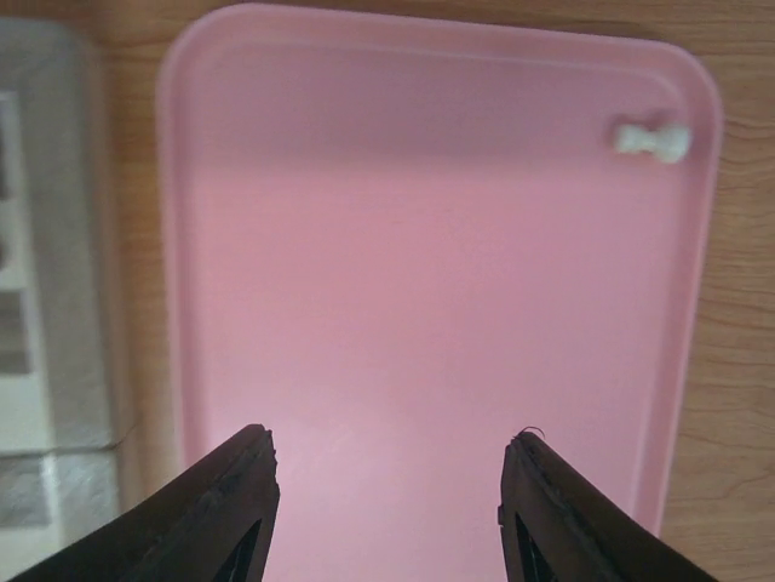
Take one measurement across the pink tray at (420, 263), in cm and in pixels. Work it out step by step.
Actual size ≈ 22.9 cm
Edge pixels: (168, 284), (690, 329)
Size in pixels = √((690 - 168)² + (329 - 284)²) = 524 px
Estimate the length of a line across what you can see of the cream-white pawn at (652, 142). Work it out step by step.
Actual size ≈ 3.0 cm
Edge pixels: (615, 142), (690, 144)
Size in pixels = √((690 - 615)² + (144 - 142)²) = 75 px
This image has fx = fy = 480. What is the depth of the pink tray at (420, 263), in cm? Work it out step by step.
Distance from the camera = focal length · actual size / size in pixels = 480 · 22.9 / 524 = 21.0 cm
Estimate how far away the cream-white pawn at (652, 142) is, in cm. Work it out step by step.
Distance from the camera = focal length · actual size / size in pixels = 480 · 3.0 / 75 = 19.2 cm
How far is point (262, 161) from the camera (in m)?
0.180
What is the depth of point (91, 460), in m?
0.171
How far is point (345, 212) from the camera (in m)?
0.189
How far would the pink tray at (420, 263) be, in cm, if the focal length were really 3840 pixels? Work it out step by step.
Distance from the camera = focal length · actual size / size in pixels = 3840 · 22.9 / 524 = 167.8 cm
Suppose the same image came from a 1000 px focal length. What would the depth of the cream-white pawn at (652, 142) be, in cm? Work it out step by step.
Distance from the camera = focal length · actual size / size in pixels = 1000 · 3.0 / 75 = 40.0 cm
